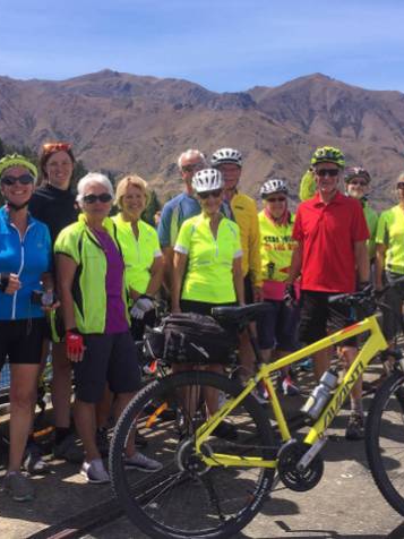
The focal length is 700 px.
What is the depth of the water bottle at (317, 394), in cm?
391.6
